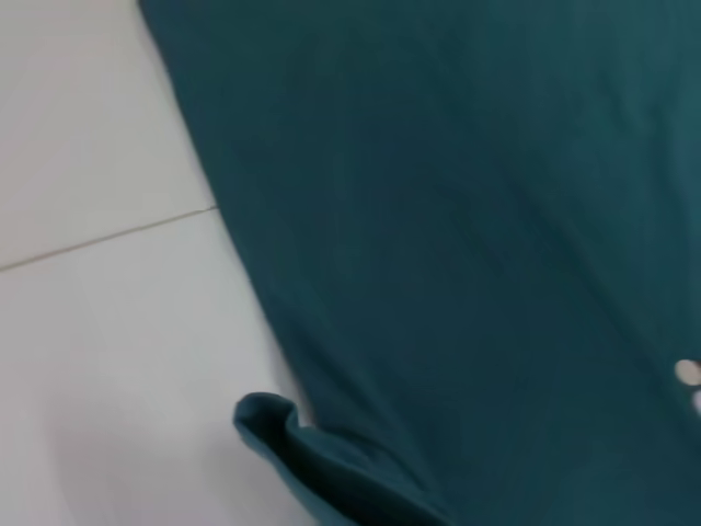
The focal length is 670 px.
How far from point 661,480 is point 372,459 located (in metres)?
0.128

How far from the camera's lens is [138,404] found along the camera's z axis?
0.291m

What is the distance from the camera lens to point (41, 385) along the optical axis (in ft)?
0.955

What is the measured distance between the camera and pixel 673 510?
28.9 cm

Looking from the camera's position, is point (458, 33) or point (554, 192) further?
point (458, 33)

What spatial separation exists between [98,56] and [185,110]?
0.224 feet

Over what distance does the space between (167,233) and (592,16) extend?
1.083 feet

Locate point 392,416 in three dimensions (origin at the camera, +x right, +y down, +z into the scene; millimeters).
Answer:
(22, 66, 294)

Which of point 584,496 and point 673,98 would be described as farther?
point 673,98

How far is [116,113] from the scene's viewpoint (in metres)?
0.378

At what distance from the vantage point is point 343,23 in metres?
0.434

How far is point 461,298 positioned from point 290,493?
0.125 meters

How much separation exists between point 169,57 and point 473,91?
0.609ft

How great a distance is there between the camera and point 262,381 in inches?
11.91

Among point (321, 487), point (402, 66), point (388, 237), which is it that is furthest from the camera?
point (402, 66)

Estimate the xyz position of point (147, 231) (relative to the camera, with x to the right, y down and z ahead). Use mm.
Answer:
(-99, -18, 339)

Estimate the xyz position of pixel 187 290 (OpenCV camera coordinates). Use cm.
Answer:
(-7.5, 1.1, 32.3)

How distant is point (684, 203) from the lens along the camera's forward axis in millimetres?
384

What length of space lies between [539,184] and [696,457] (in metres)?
0.161

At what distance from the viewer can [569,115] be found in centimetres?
41.3

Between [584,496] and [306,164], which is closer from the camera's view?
[584,496]

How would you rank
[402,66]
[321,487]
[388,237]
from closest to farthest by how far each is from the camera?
[321,487]
[388,237]
[402,66]

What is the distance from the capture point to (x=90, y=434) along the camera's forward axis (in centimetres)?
28.2
